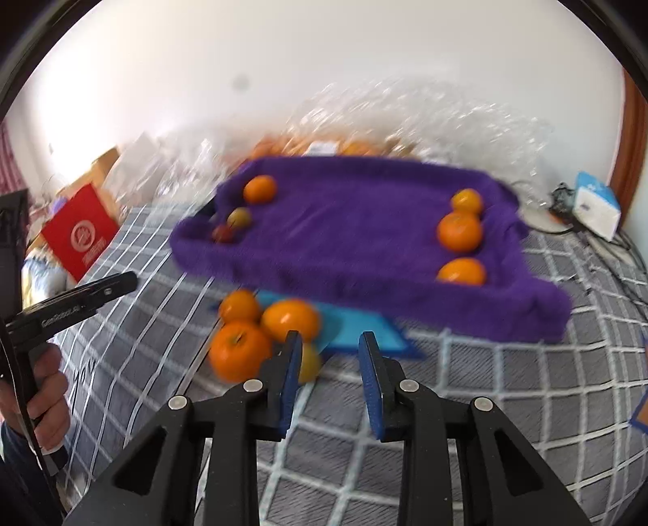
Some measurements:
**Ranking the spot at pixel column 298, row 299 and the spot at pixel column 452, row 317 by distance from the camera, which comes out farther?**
the spot at pixel column 298, row 299

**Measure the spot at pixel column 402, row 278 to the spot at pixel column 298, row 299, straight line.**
about 8.3 centimeters

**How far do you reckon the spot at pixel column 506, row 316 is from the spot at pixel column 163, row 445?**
about 19.2 centimeters

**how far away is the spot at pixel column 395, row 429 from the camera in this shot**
about 6.3 centimeters

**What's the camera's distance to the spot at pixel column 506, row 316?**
about 13.8 centimeters

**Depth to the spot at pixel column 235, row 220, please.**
about 25.4 centimeters

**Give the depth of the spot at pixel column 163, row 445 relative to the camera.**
about 4.4 centimeters

